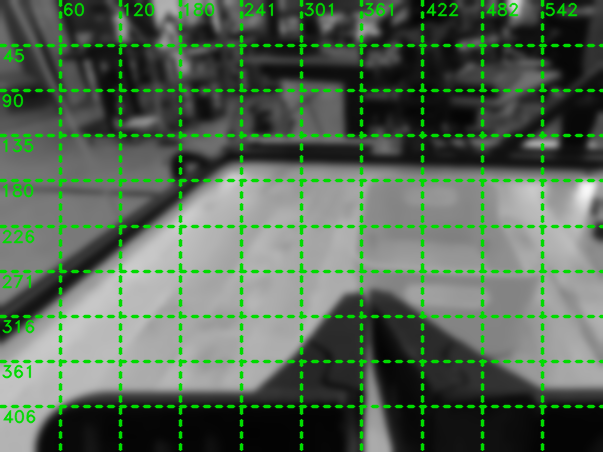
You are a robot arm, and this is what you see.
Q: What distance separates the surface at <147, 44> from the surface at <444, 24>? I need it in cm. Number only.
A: 371.7
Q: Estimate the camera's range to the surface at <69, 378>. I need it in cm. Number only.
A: 32.4
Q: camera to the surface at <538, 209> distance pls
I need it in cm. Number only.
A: 54.5
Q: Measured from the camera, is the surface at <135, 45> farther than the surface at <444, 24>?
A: yes
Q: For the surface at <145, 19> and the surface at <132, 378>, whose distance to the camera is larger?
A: surface at <145, 19>
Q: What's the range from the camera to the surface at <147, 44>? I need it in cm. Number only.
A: 363.2
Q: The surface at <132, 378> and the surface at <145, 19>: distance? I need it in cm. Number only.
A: 414.4
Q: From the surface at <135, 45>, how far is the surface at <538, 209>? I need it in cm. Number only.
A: 383.9
